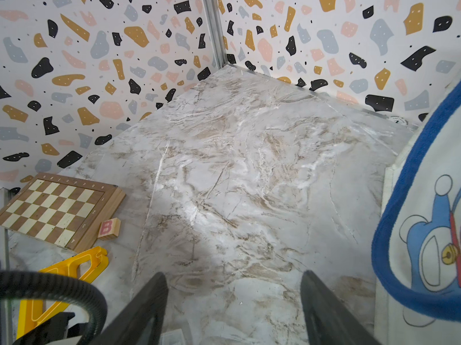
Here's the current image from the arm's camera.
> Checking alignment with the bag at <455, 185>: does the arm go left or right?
Right for the bag at <455, 185>.
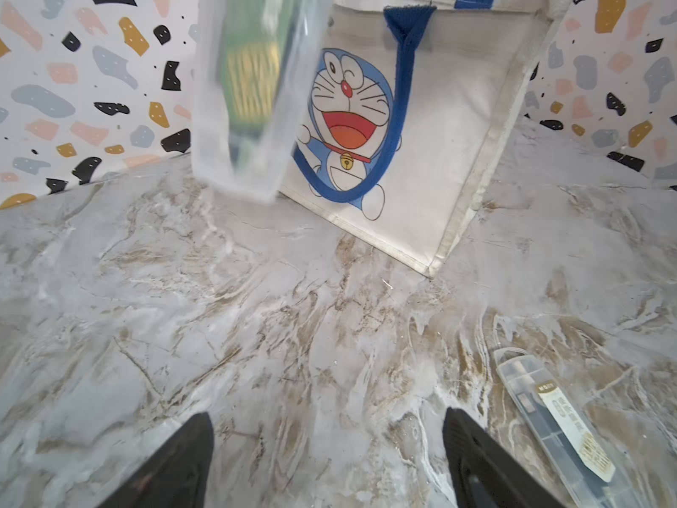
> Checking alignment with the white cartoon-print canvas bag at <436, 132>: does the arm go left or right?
Right for the white cartoon-print canvas bag at <436, 132>.
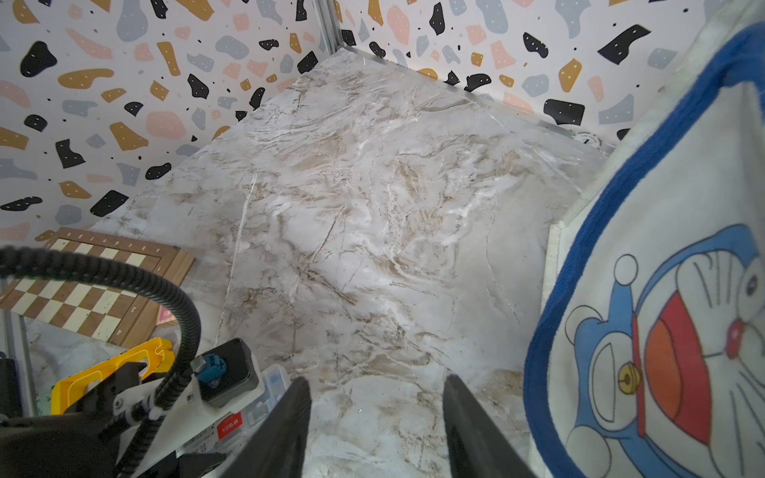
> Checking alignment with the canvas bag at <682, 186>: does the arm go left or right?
Right for the canvas bag at <682, 186>.
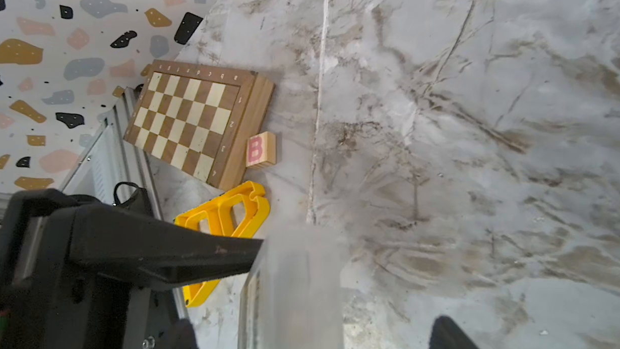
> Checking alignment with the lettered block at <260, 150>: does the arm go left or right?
Left for the lettered block at <260, 150>.
